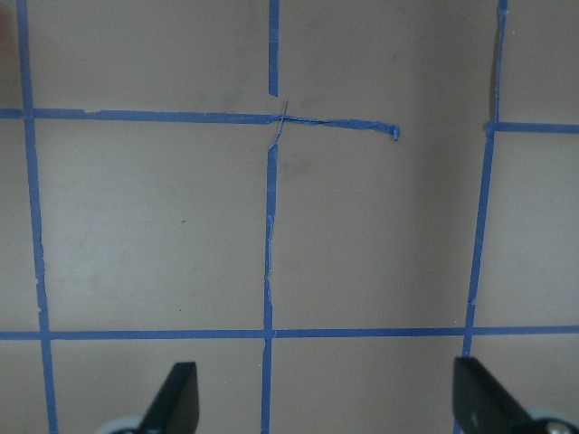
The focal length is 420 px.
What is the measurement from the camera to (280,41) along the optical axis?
0.42m

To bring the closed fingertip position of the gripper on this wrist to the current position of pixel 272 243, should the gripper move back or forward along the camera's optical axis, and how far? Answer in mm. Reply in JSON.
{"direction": "forward", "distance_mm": 300}

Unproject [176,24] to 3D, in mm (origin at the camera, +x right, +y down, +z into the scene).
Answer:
(-112, -190, 411)

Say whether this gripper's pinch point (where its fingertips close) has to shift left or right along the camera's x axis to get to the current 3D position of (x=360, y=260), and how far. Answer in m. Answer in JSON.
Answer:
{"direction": "right", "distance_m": 0.066}

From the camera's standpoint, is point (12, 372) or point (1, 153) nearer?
point (1, 153)

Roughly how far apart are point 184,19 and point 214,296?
28.8 cm

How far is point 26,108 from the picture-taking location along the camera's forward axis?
1.361ft

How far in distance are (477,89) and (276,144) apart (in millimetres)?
221

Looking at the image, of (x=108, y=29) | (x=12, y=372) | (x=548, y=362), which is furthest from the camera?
(x=548, y=362)

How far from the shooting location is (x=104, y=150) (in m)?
0.43

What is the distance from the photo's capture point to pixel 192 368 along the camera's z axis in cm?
14.2

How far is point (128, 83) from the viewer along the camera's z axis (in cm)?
41.8

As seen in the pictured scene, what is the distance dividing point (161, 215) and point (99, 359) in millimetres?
182

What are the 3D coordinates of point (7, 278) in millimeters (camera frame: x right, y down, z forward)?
(-302, 63, 446)

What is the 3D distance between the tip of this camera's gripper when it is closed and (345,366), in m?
0.36

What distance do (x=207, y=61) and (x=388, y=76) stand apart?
0.608 ft

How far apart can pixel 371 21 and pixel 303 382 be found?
40.4 centimetres

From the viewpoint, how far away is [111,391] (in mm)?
480

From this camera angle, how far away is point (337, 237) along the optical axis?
0.47 m

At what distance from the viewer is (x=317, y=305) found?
0.48m

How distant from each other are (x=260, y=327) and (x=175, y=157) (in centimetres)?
21.0

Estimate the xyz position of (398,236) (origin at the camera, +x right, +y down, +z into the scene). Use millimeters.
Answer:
(120, 20, 470)

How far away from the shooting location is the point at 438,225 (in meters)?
0.47

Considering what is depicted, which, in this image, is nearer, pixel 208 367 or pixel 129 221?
pixel 129 221

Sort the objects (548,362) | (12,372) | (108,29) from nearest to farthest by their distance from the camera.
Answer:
(108,29)
(12,372)
(548,362)

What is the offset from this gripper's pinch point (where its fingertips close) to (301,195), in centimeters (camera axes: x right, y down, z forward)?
(0.0, -8.3, 29.2)
